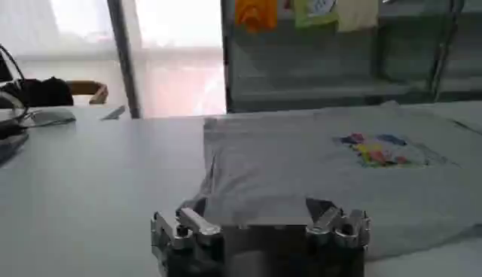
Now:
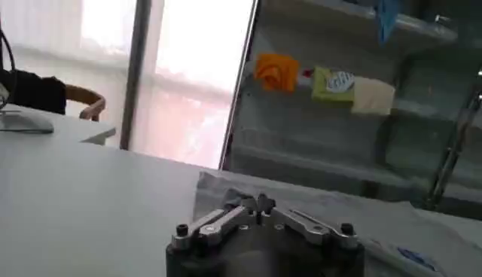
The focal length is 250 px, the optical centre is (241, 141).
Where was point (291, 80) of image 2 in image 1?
[272, 16]
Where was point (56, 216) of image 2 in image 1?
[104, 168]
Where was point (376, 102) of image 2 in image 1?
[361, 16]
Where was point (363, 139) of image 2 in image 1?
[359, 58]
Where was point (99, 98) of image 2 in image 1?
[100, 86]
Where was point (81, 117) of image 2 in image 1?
[92, 103]
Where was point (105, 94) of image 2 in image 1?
[104, 80]
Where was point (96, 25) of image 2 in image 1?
[72, 15]
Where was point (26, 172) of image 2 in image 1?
[70, 149]
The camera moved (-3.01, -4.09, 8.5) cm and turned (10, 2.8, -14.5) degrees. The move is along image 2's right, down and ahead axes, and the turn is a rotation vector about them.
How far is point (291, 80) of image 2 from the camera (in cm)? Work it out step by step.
In image 1: (272, 16)
Lens distortion: small
Without the rotation = (272, 16) rotated by (-10, -2.8, 14.5) degrees = (281, 76)
Shift in x = 281 − 291 = -10 px
Pixels from centre = 281 − 241 = 40 px
Depth = (focal length × move right − pixels from centre × move ahead) / shift = (250 × (-3.01) − 40 × 8.5) / (-10) = (-752.5 − 340) / (-10) = -1092.5 / (-10) = 109.2 cm
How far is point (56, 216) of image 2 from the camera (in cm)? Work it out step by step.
In image 1: (104, 168)
Lens distortion: small
Without the rotation = (104, 168) rotated by (-10, -2.8, 14.5) degrees = (76, 175)
Shift in y = 175 − 216 = -41 px
Pixels from centre = 175 − 141 = 34 px
Depth = (focal length × move down − pixels from centre × move ahead) / shift = (250 × (-4.09) − 34 × 8.5) / (-41) = (-1022.5 − 289) / (-41) = -1311.5 / (-41) = 32.0 cm
